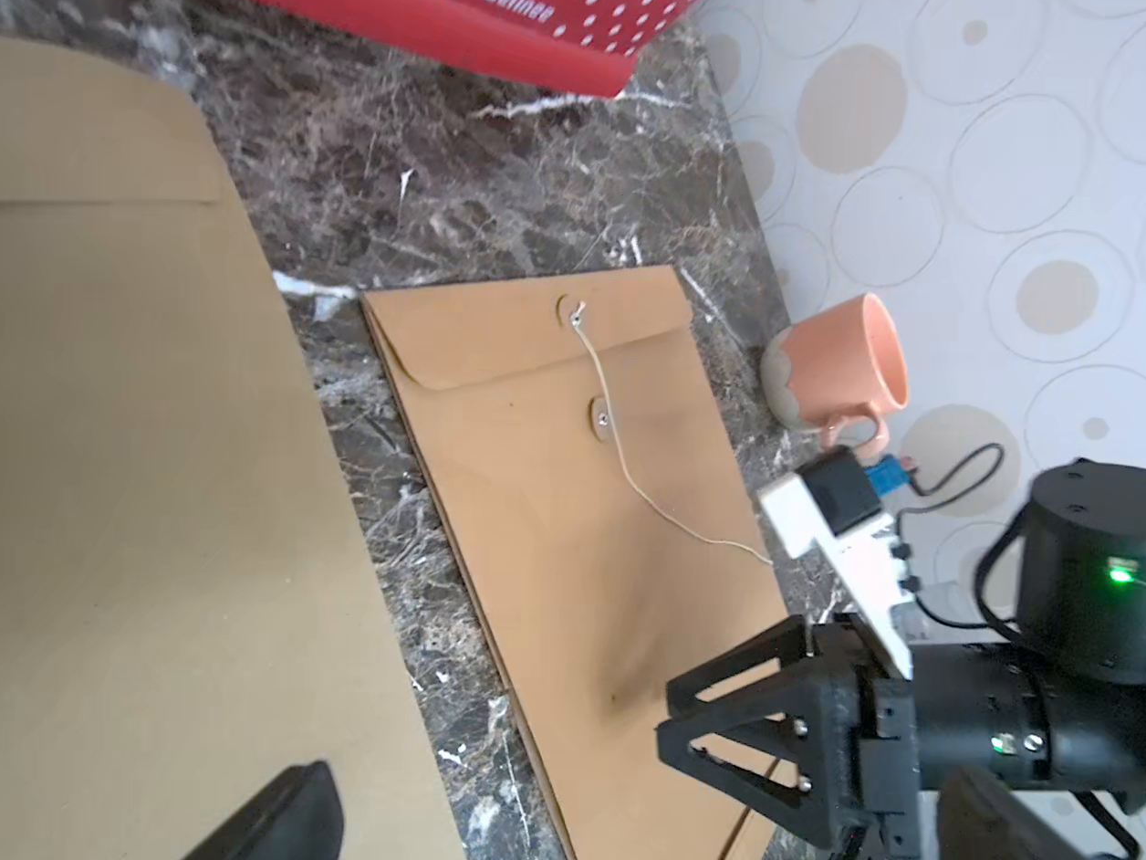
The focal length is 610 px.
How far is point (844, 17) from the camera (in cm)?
58.3
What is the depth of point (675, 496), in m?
0.380
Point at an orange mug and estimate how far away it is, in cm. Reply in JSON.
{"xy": [835, 361], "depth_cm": 46.7}
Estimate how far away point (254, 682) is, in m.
0.185
